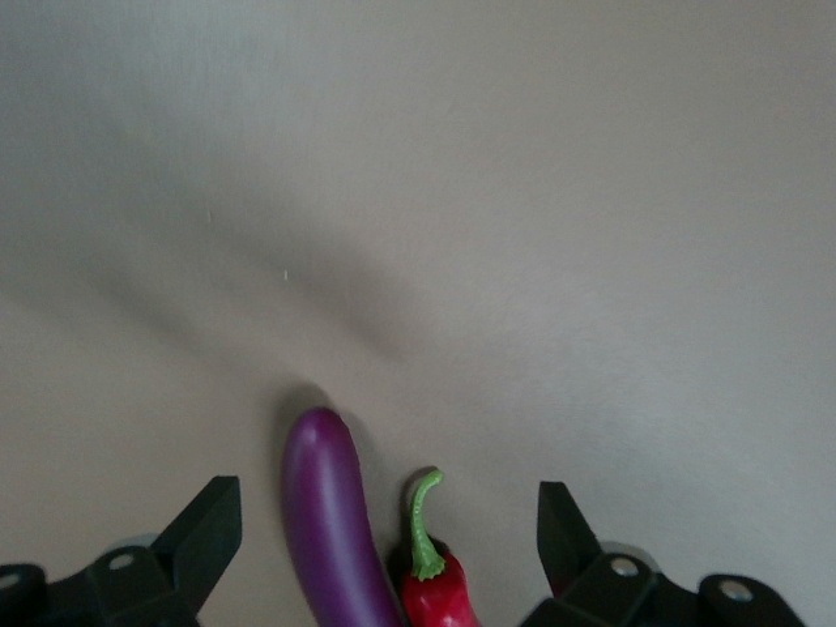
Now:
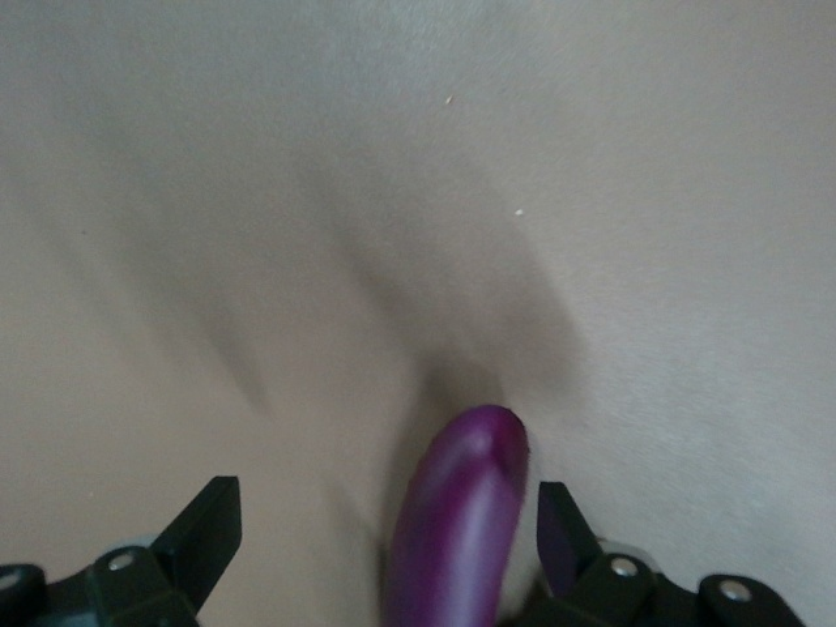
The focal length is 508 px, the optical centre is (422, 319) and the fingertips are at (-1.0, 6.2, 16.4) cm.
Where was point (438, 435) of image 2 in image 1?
[287, 439]
